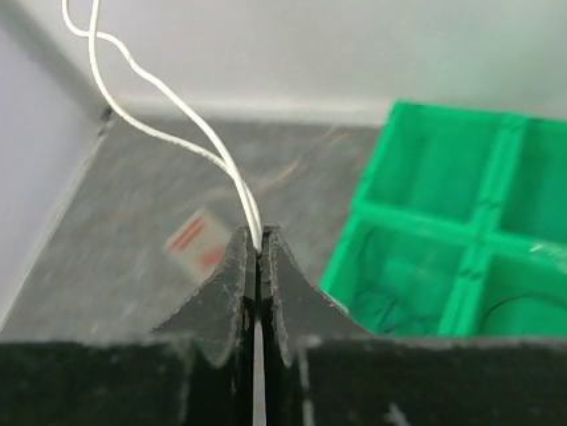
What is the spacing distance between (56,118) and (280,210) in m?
0.428

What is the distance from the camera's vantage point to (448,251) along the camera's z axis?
0.479m

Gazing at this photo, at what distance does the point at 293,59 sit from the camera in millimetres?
635

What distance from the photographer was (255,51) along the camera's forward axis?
64.3 cm

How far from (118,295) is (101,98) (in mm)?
372

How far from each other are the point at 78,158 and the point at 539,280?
693 millimetres

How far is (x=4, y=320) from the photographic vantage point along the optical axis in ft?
2.285

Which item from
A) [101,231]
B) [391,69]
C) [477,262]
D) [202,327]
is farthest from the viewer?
[101,231]

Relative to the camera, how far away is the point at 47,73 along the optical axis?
0.782 meters

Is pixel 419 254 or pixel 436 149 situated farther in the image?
pixel 436 149

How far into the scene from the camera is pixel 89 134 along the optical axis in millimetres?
866

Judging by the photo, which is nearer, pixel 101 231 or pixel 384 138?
pixel 384 138

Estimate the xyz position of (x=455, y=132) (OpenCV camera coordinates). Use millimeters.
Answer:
(193, -92, 585)

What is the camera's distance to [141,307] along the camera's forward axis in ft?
2.072

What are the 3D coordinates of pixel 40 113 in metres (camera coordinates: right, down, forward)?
(-0.379, -0.155, 0.784)

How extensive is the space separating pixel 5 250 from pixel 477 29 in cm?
70.1

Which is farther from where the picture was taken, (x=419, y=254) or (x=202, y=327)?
(x=419, y=254)

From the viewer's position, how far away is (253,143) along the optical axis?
703 mm

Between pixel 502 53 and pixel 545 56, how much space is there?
0.040m

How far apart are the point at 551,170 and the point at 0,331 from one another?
2.316 feet

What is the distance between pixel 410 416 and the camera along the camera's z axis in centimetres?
3.2

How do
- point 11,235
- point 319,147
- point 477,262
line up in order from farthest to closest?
point 11,235
point 319,147
point 477,262

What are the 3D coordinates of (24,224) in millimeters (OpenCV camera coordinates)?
(-399, 18, 783)
